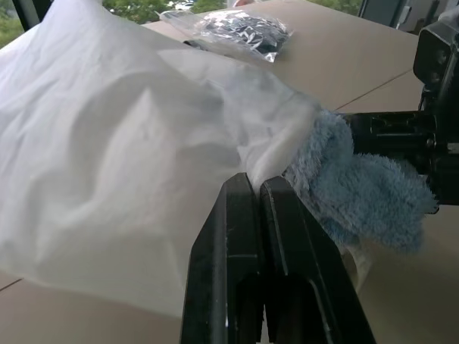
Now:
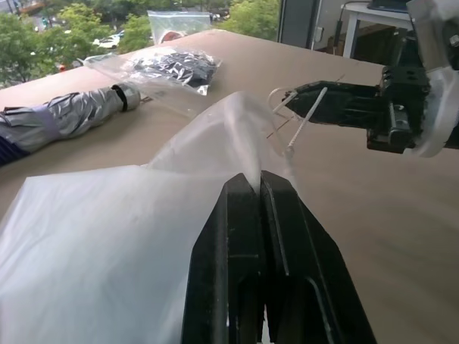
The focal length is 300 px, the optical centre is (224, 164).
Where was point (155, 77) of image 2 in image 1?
[225, 38]
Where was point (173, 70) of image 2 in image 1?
[244, 33]
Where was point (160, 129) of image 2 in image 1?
hidden
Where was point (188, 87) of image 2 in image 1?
[257, 52]
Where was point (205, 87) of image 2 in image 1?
[273, 54]
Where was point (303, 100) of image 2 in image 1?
moved
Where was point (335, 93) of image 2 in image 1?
moved
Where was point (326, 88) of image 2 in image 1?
moved
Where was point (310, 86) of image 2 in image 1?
moved
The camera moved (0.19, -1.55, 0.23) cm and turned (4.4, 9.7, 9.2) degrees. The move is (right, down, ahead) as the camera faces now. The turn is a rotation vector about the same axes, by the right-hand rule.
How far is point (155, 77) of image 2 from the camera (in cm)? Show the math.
In image 1: (225, 38)
Lens distortion: small
With the camera's turn undone = (225, 38) rotated by (-4.4, -9.7, -9.2) degrees = (156, 68)
Shift in y = 68 - 77 = -9 px, too small to triangulate
Depth by eye ≈ 45.3 cm
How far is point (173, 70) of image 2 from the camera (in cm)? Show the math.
In image 1: (244, 33)
Lens distortion: small
With the camera's turn undone = (244, 33) rotated by (-4.4, -9.7, -9.2) degrees = (174, 61)
Shift in y = 61 - 70 = -9 px, too small to triangulate
Depth by eye ≈ 48.7 cm
